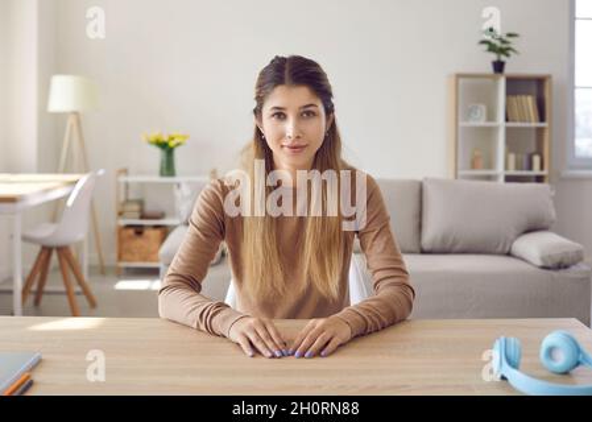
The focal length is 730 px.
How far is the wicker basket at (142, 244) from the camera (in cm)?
494.9
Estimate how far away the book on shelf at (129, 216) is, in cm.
498.0
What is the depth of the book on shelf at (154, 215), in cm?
507.0
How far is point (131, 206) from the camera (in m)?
4.99
